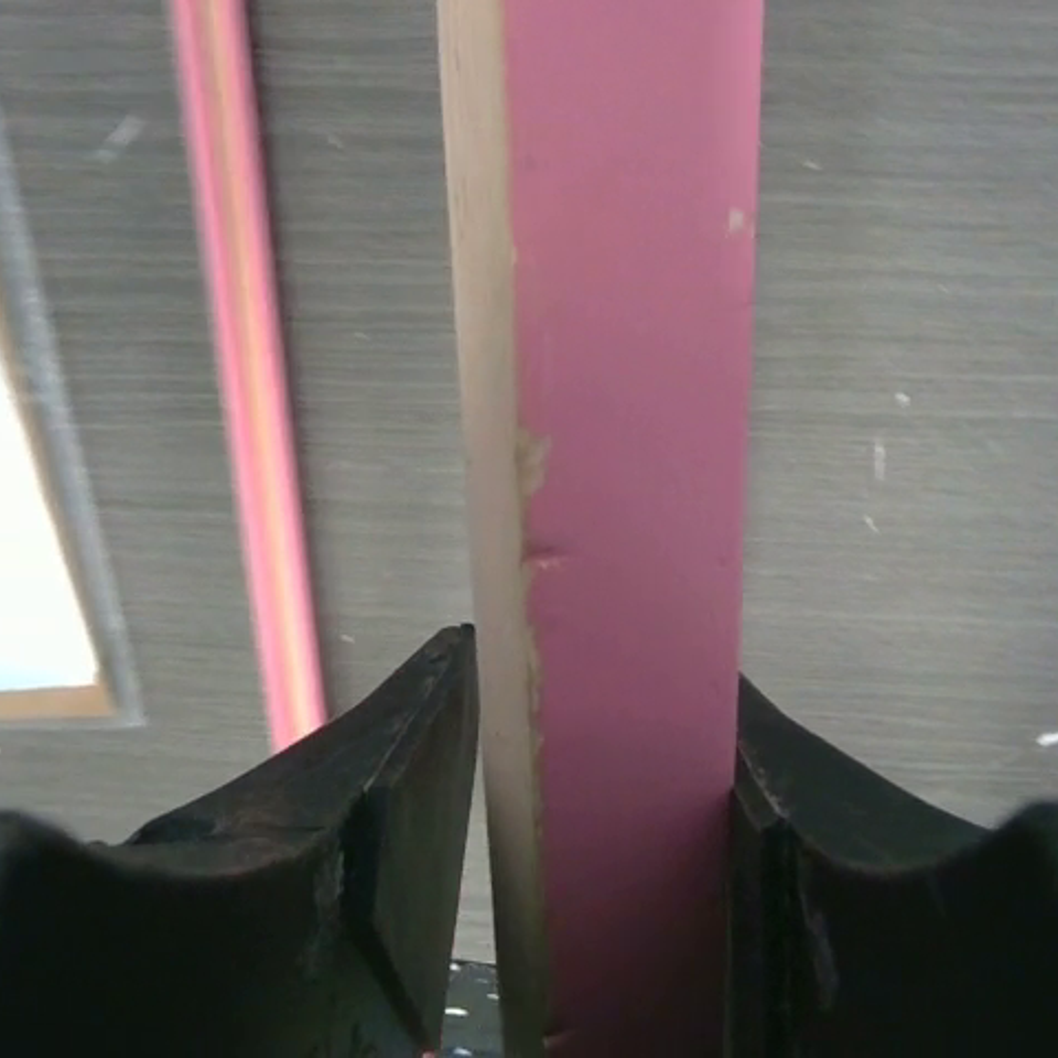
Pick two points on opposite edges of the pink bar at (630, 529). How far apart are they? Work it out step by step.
True span: about 2.5 cm
Edges: (470, 529), (741, 529)
Span in the image = 741 - 470 = 271 px
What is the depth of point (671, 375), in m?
0.08
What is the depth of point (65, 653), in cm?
42.7
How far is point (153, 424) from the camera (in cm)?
38.9
